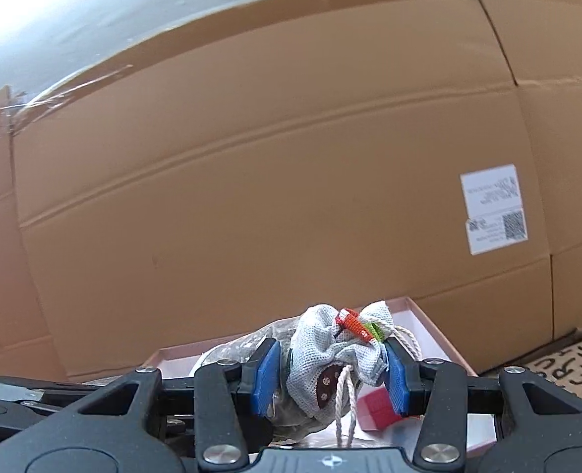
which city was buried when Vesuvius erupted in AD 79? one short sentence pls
The Roman city of Pompeii was buried.

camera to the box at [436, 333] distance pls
28.4 cm

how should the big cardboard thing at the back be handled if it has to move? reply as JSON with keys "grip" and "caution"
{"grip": "hold it by the edges with broad, even contact", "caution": "don't press hard on the flat panels, they can dent or fold"}

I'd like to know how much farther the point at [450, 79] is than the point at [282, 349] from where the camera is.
23.0 cm

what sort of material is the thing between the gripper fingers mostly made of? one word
fabric

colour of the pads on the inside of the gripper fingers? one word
blue

